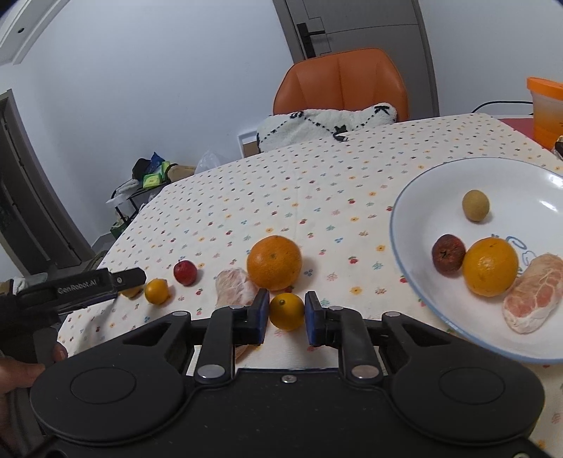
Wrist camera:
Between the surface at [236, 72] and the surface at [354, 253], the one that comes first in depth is the surface at [354, 253].
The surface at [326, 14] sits 116 centimetres from the camera.
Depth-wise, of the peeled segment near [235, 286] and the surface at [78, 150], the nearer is the peeled segment near [235, 286].
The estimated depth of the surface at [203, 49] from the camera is 132 centimetres.
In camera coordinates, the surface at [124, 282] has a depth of 19 centimetres.
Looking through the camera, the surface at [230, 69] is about 141 centimetres away.
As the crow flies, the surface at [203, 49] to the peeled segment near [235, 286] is 173 centimetres.
